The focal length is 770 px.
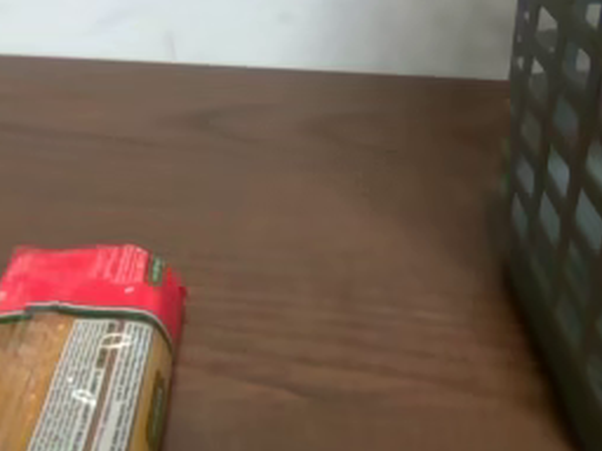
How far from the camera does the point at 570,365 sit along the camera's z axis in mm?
324

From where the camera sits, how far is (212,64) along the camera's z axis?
62.2 centimetres

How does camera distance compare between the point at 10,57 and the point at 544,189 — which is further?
the point at 10,57

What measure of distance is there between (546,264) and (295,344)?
0.119 meters

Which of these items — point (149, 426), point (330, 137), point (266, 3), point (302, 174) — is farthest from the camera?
point (266, 3)

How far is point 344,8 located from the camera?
0.600 m

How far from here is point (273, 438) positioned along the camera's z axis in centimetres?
31.4

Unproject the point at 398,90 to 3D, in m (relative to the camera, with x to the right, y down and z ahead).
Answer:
(0.076, -0.108, 0.608)

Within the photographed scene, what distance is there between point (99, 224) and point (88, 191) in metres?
0.036

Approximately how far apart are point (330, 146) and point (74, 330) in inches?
10.29

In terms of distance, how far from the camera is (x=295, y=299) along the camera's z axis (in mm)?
386

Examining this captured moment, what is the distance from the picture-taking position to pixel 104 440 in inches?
10.35

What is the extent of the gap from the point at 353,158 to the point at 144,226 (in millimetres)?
156

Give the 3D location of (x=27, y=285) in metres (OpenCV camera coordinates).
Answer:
(-0.122, 0.026, 0.333)

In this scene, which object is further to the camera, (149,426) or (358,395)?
(358,395)

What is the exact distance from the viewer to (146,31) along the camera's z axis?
0.605 metres

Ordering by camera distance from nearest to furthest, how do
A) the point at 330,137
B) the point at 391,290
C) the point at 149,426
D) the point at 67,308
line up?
the point at 149,426, the point at 67,308, the point at 391,290, the point at 330,137

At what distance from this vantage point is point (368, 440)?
31.7 cm

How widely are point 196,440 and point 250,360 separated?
51mm

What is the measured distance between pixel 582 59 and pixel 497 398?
5.84 inches

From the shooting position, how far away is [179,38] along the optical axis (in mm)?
609

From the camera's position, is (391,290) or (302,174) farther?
(302,174)

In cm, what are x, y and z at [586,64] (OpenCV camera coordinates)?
(11.0, -6.3, 30.0)
